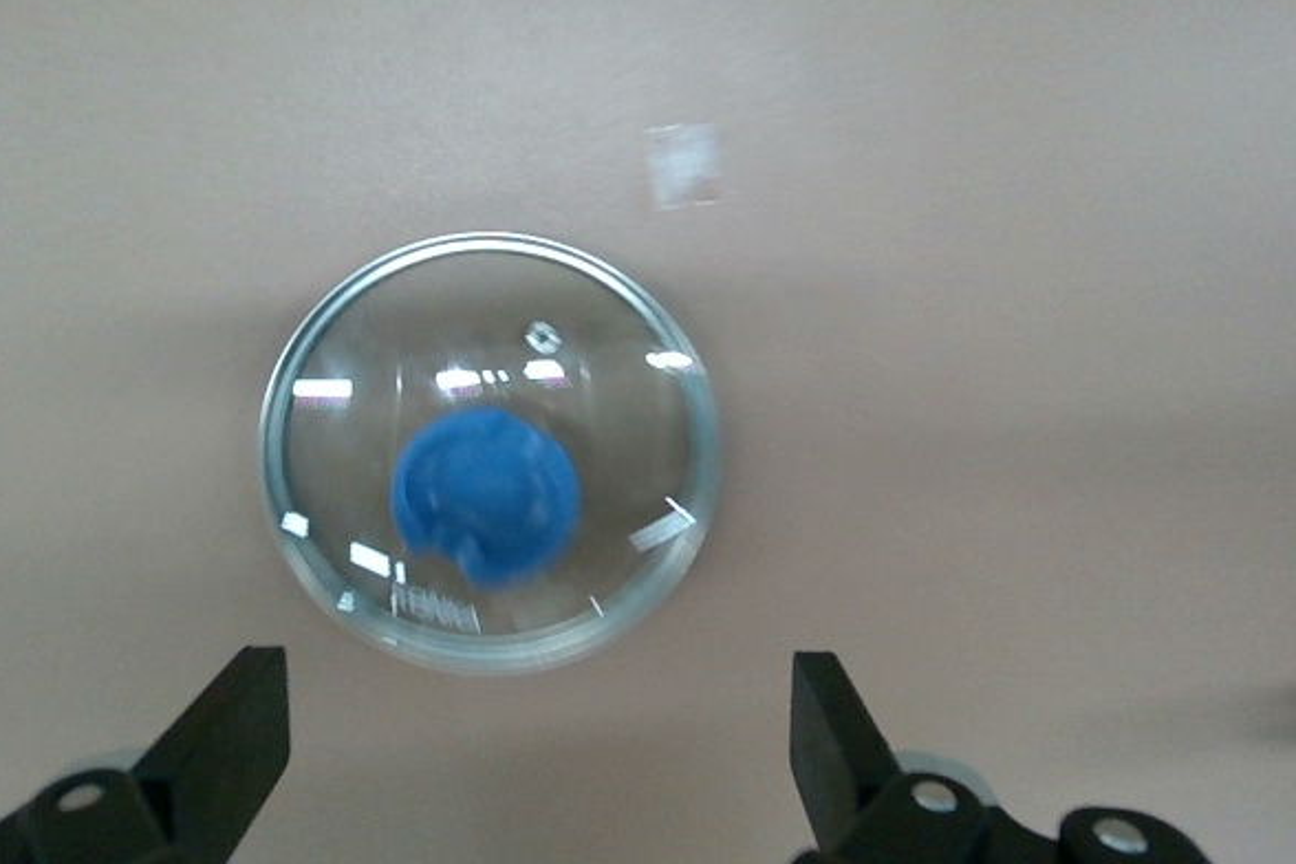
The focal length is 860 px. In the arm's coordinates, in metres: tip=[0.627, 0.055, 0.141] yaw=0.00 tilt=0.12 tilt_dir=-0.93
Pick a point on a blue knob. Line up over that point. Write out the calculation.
Blue knob: pixel (486, 490)
Going straight down, the gripper lands at: (540, 470)
Error right in the picture ≈ -0.018 m
Error up in the picture ≈ -0.005 m
Picture right, in the arm's axes = (cos(yaw), sin(yaw)) = (cos(0.00), sin(0.00)) = (1.000, 0.000)
Picture up, in the arm's axes = (-sin(yaw), cos(yaw)) = (0.000, 1.000)
Move = error right · picture right + error up · picture up = -0.018 · (1.000, 0.000) + (-0.005) · (0.000, 1.000) = (-0.018, -0.005) m
Goal = tip + move = (0.627, 0.055) + (-0.018, -0.005) = (0.609, 0.050) m
Distance to move = √((-0.018)² + (-0.005)²) = 0.019 m
Lined up already (within 0.02 m)? 0.019 < 0.02, so yes
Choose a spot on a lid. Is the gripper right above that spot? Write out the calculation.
Lid: pixel (490, 424)
Going straight down, the gripper lands at: (540, 470)
Error right in the picture ≈ -0.016 m
Error up in the picture ≈ 0.016 m
Picture right, in the arm's axes = (cos(yaw), sin(yaw)) = (cos(0.00), sin(0.00)) = (1.000, 0.000)
Picture up, in the arm's axes = (-sin(yaw), cos(yaw)) = (0.000, 1.000)
Move = error right · picture right + error up · picture up = -0.016 · (1.000, 0.000) + 0.016 · (0.000, 1.000) = (-0.016, 0.016) m
Goal = tip + move = (0.627, 0.055) + (-0.016, 0.016) = (0.611, 0.071) m
Distance to move = √((-0.016)² + 0.016²) = 0.023 m
Lined up (within 0.02 m)? 0.023 ≥ 0.02, so no
